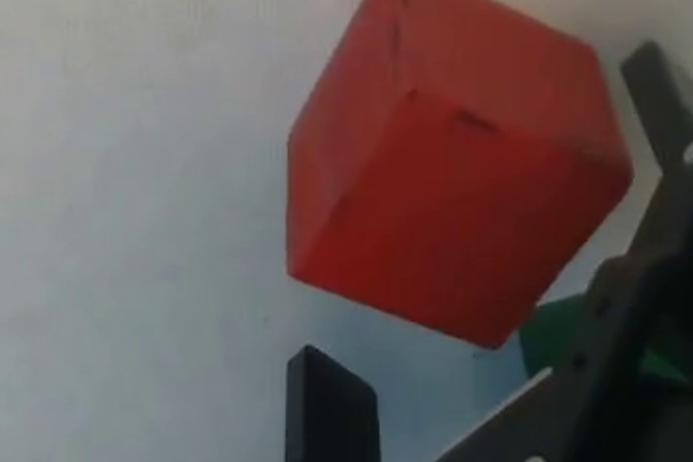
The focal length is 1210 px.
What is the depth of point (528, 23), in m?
0.249
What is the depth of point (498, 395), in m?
0.332
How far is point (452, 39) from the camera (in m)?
0.227
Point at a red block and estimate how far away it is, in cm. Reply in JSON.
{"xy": [460, 159], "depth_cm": 21.7}
